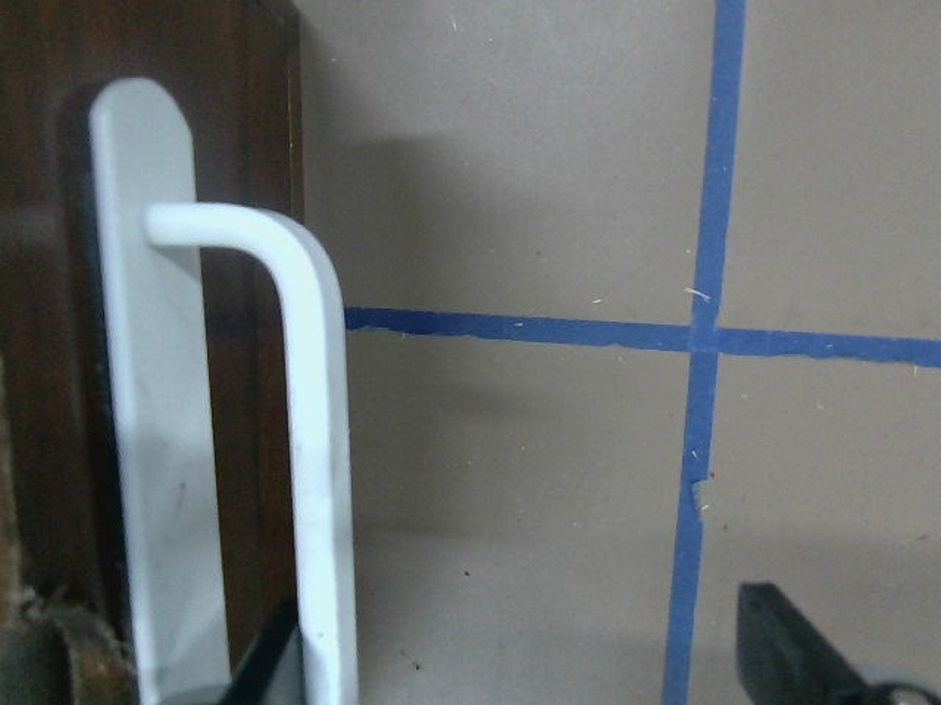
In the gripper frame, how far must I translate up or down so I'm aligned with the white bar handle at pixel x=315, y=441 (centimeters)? Up by 4.4 cm
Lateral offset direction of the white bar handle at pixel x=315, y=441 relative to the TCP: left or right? Left
